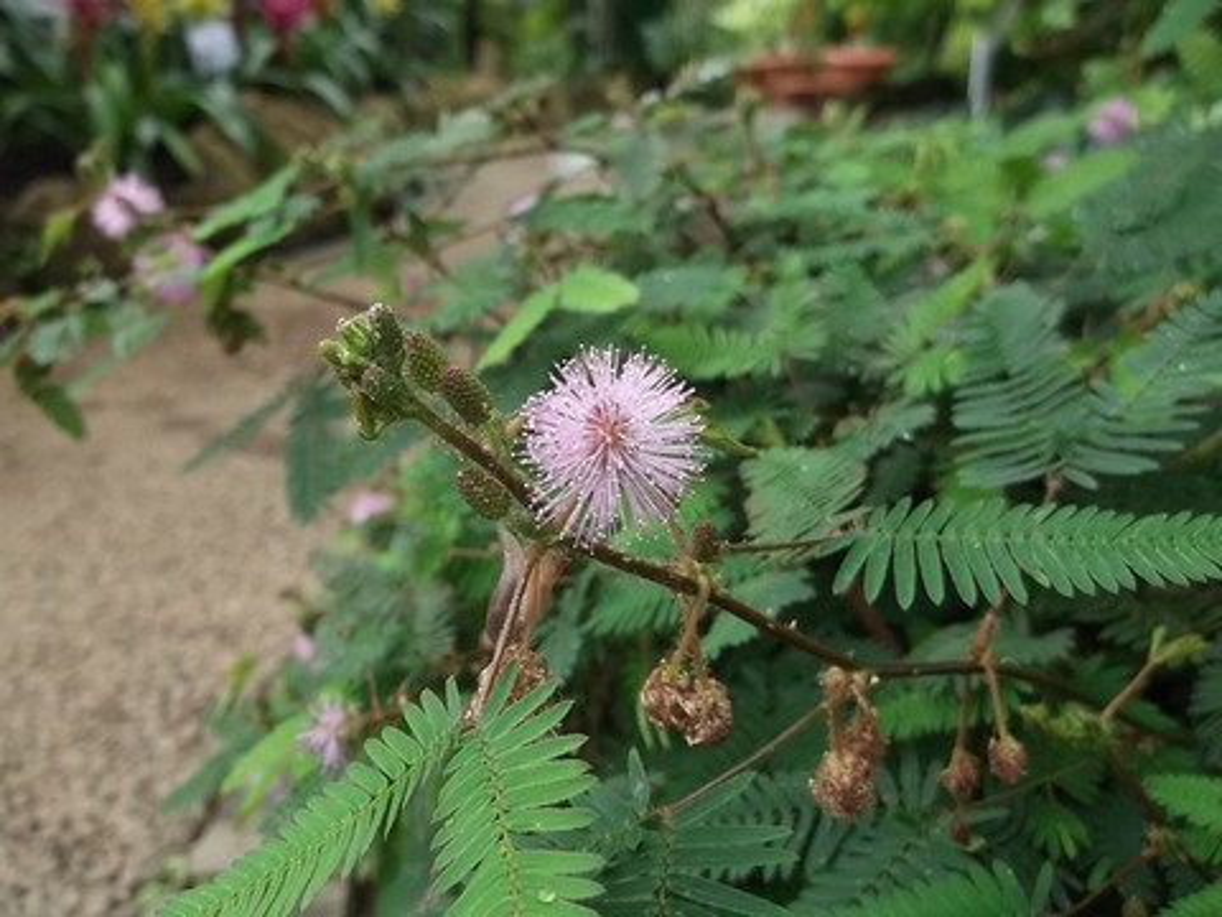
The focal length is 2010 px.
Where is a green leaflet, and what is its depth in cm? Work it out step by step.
Position in the image: (561, 296)
Edges: (477, 365), (625, 278)
Apparent size = sqrt((625 - 477)^2 + (365 - 278)^2) = 172 px
Real size: about 2.8 cm
Depth = focal length * real size / apparent size = 2010 * 2.8 / 172 = 32.7 cm
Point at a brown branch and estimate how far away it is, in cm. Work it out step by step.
Position in the image: (765, 620)
Edges: (413, 413), (1177, 742)
Apparent size = sqrt((1177 - 413)^2 + (742 - 413)^2) = 832 px
Real size: about 9.1 cm
Depth = focal length * real size / apparent size = 2010 * 9.1 / 832 = 22.0 cm
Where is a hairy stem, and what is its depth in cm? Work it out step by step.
Position in the image: (742, 765)
Edges: (660, 818), (826, 706)
Apparent size = sqrt((826 - 660)^2 + (818 - 706)^2) = 200 px
Real size: about 2.4 cm
Depth = focal length * real size / apparent size = 2010 * 2.4 / 200 = 24.1 cm
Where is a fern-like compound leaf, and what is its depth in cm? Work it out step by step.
Position in the image: (1017, 393)
Edges: (1014, 286), (1017, 482)
Apparent size = sqrt((1017 - 1014)^2 + (482 - 286)^2) = 196 px
Real size: about 2.8 cm
Depth = focal length * real size / apparent size = 2010 * 2.8 / 196 = 28.7 cm
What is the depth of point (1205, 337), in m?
0.284
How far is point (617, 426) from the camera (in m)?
0.214
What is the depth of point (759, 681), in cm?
30.1
